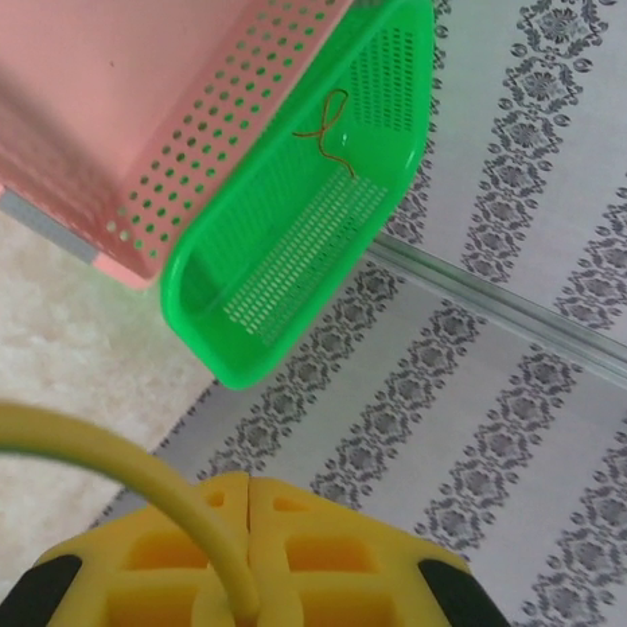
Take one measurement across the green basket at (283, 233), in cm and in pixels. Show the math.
Actual span ~ 37.4 cm
Edges: (194, 350), (432, 29)
Span in pixels = sqrt((432 - 194)**2 + (350 - 29)**2) = 400 px
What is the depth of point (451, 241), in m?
0.751
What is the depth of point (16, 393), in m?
0.449
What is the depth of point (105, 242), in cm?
39.4
